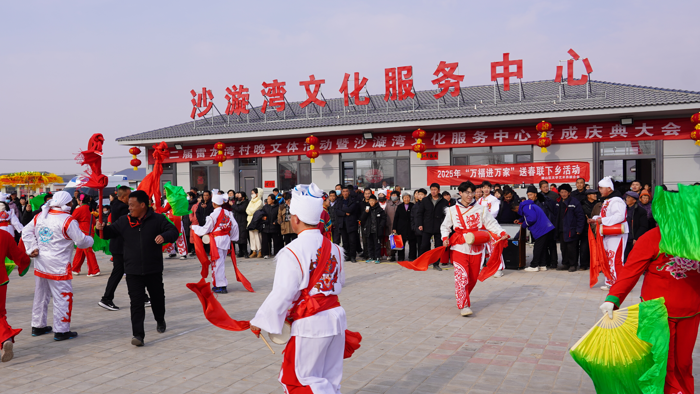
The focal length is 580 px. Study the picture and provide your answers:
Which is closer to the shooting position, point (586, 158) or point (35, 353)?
point (35, 353)

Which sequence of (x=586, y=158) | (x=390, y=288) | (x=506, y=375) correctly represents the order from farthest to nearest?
(x=586, y=158) → (x=390, y=288) → (x=506, y=375)

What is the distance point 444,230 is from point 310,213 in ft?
15.6

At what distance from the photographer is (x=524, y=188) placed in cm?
1741

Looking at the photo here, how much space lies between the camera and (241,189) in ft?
69.5

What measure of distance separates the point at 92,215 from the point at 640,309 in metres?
11.8

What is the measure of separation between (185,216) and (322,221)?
13.9 m

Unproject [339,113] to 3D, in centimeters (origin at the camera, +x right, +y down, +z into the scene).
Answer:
(-41, -308, 2161)

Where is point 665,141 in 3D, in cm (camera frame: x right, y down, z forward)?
(848, -147, 1644)

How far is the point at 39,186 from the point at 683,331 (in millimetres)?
33309

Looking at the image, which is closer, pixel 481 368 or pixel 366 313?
pixel 481 368

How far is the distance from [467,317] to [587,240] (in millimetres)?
5532

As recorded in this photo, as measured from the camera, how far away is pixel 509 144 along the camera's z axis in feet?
58.0

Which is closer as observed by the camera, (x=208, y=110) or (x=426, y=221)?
(x=426, y=221)

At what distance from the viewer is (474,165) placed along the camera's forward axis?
18132 mm

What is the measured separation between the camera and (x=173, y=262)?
14.9 m

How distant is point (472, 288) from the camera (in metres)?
8.65

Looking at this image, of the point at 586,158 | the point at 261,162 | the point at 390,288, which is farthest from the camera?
the point at 261,162

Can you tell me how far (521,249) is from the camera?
1261 cm

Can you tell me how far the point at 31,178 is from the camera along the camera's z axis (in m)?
27.0

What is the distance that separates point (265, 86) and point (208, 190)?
4.46 m

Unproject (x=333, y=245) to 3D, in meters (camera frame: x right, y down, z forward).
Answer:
(-0.11, 0.33, 3.85)

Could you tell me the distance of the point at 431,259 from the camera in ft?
25.0
